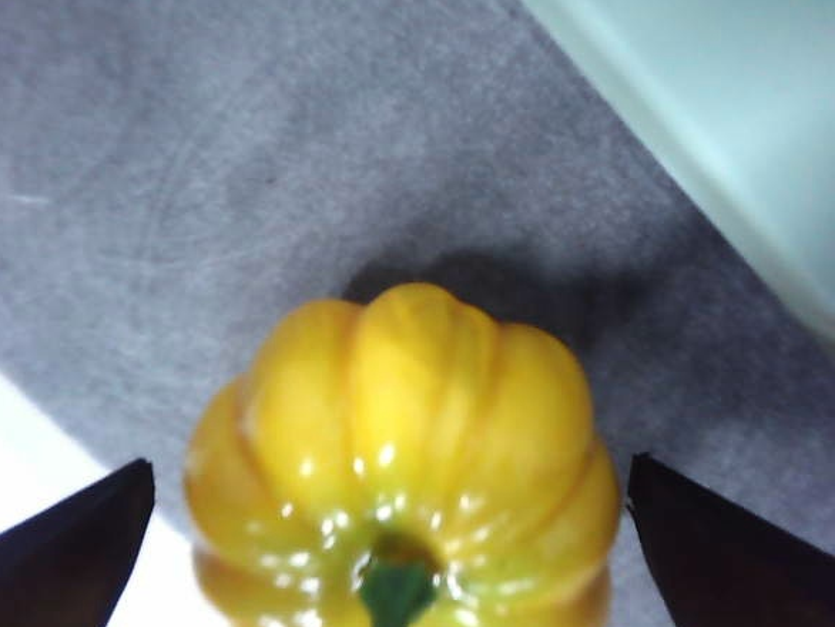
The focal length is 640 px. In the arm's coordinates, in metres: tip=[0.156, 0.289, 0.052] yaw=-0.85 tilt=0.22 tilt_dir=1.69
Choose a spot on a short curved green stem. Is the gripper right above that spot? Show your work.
Short curved green stem: pixel (396, 590)
Going straight down, the gripper lands at: (395, 478)
Offset right in the image ≈ 0.005 m
Offset up in the image ≈ -0.005 m
Image right, in the arm's axes = (cos(yaw), sin(yaw)) = (cos(-0.85), sin(-0.85)) = (0.660, -0.751)
Image up, in the arm's axes = (-sin(yaw), cos(yaw)) = (0.751, 0.660)
Move = offset right × image right + offset up × image up = 0.005 × (0.660, -0.751) + (-0.005) × (0.751, 0.660) = (0.000, -0.007) m
New position = tip + move = (0.156, 0.289) + (0.000, -0.007) = (0.156, 0.282) m
Distance to move = √(0.000² + (-0.007)²) = 0.007 m
Lined up (within 0.02 m)? 0.007 < 0.02, so yes
